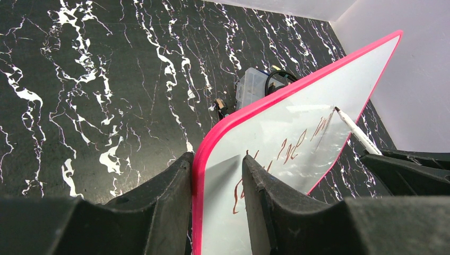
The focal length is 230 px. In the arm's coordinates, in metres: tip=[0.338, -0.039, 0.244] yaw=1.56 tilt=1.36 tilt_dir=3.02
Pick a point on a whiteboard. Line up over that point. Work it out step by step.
Whiteboard: pixel (288, 129)
Going straight down, the gripper lands at: (217, 157)
Offset right in the picture ≈ 0.066 m
Offset up in the picture ≈ 0.035 m
Picture right, in the arm's axes = (cos(yaw), sin(yaw)) = (cos(1.56), sin(1.56)) = (0.011, 1.000)
Picture up, in the arm's axes = (-sin(yaw), cos(yaw)) = (-1.000, 0.011)
Move = offset right × picture right + offset up × picture up = 0.066 × (0.011, 1.000) + 0.035 × (-1.000, 0.011) = (-0.034, 0.066) m
Target = tip + move = (0.338, -0.039) + (-0.034, 0.066) = (0.304, 0.027) m
Length of the move = √((-0.034)² + 0.066²) = 0.074 m
Lined up already (within 0.02 m)? 0.074 ≥ 0.02, so no
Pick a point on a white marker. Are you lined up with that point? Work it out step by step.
White marker: pixel (371, 147)
Going straight down, the gripper lands at: (217, 157)
Offset right in the picture ≈ 0.214 m
Offset up in the picture ≈ 0.052 m
Picture right, in the arm's axes = (cos(yaw), sin(yaw)) = (cos(1.56), sin(1.56)) = (0.011, 1.000)
Picture up, in the arm's axes = (-sin(yaw), cos(yaw)) = (-1.000, 0.011)
Move = offset right × picture right + offset up × picture up = 0.214 × (0.011, 1.000) + 0.052 × (-1.000, 0.011) = (-0.050, 0.215) m
Target = tip + move = (0.338, -0.039) + (-0.050, 0.215) = (0.288, 0.176) m
Length of the move = √((-0.050)² + 0.215²) = 0.221 m
Lined up (within 0.02 m)? 0.221 ≥ 0.02, so no
